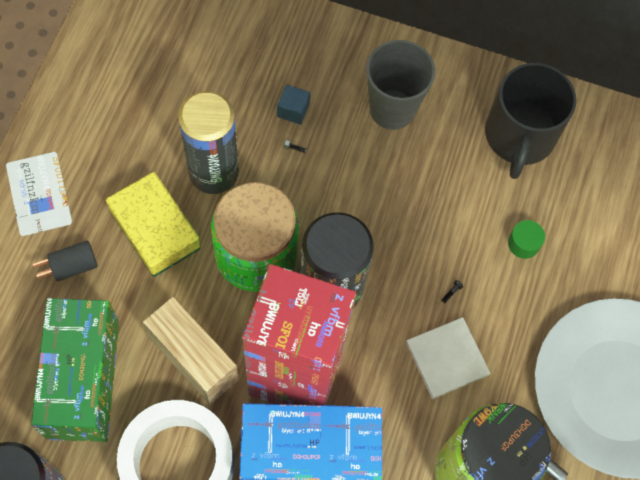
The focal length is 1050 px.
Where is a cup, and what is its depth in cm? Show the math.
Location: (400, 80)
Endpoints: (373, 119), (415, 43)
Size in pixels = √((415 - 373)² + (119 - 43)²) = 87 px
Actual size ≈ 9.6 cm
Distance from the camera = focal length · actual size / size in pixels = 1050 · 9.6 / 87 = 115.9 cm
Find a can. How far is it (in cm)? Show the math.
Location: (338, 251)
Endpoints: (302, 249), (369, 265)
Size in pixels = √((369 - 302)² + (265 - 249)²) = 69 px
Actual size ≈ 6.3 cm
Distance from the camera = focal length · actual size / size in pixels = 1050 · 6.3 / 69 = 95.9 cm
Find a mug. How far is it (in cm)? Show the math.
Location: (532, 107)
Endpoints: (503, 158), (553, 68)
Size in pixels = √((553 - 503)² + (158 - 68)²) = 103 px
Actual size ≈ 10.8 cm
Distance from the camera = focal length · actual size / size in pixels = 1050 · 10.8 / 103 = 110.1 cm
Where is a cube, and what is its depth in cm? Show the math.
Location: (293, 104)
Endpoints: (288, 120), (298, 89)
Size in pixels = √((298 - 288)² + (120 - 89)²) = 33 px
Actual size ≈ 3.5 cm
Distance from the camera = focal length · actual size / size in pixels = 1050 · 3.5 / 33 = 111.4 cm
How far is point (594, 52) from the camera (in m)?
1.37
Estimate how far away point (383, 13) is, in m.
1.45
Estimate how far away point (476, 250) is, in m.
1.10
